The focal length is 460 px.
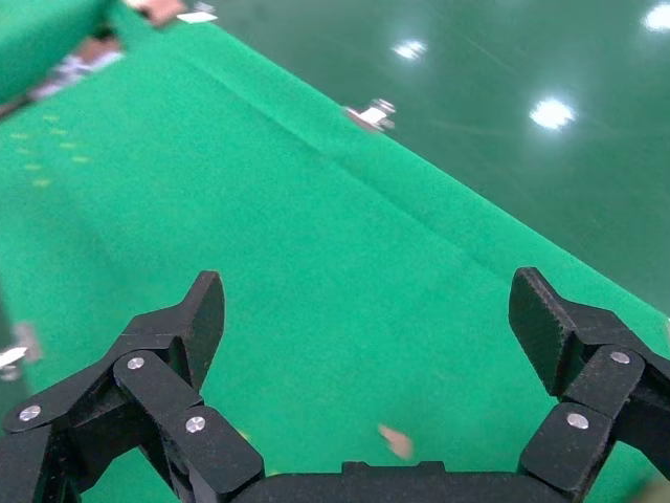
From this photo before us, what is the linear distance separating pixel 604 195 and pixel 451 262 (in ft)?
0.62

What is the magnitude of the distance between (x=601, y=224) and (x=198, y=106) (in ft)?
2.17

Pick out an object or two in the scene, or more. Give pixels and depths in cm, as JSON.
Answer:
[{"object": "clip", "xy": [372, 113], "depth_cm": 68.6}]

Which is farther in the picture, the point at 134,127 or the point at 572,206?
the point at 134,127

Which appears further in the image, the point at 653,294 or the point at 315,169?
the point at 315,169

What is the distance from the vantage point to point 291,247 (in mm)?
589

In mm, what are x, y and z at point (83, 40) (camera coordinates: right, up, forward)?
(-714, 599, 1297)

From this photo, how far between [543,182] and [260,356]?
1.293ft

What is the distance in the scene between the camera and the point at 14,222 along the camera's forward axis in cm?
74.9

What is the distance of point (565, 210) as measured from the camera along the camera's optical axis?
520 millimetres

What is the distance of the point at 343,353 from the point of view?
0.50 meters

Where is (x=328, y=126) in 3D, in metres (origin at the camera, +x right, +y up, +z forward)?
(-0.010, 0.190, 0.697)

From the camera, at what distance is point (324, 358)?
0.50 meters

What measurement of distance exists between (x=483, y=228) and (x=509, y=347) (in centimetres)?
14.6

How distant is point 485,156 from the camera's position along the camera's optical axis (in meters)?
0.59

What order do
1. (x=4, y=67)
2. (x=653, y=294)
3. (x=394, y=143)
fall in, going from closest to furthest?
(x=653, y=294) → (x=394, y=143) → (x=4, y=67)

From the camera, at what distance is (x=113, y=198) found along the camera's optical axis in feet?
2.39

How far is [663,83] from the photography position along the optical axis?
575mm
